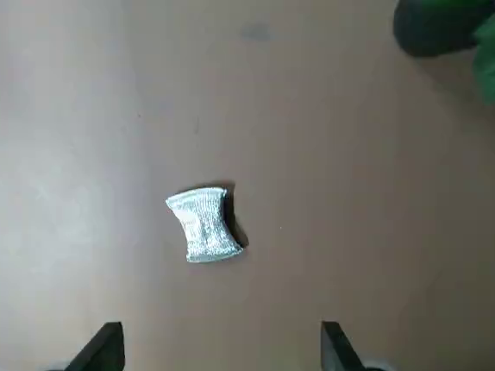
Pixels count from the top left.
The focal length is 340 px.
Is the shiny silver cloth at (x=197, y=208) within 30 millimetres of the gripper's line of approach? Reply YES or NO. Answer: NO
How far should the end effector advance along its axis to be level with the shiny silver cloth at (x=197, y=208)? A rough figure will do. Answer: Something like 35 centimetres.
